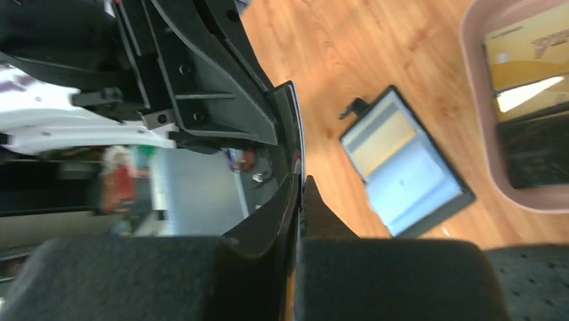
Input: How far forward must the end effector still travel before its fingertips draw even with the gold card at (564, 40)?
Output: around 0.142m
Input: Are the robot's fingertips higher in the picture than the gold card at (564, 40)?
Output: no
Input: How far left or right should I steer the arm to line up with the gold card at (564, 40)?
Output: right: 0.204m
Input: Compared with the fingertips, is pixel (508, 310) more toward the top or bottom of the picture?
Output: bottom
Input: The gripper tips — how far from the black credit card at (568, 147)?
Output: around 0.224m
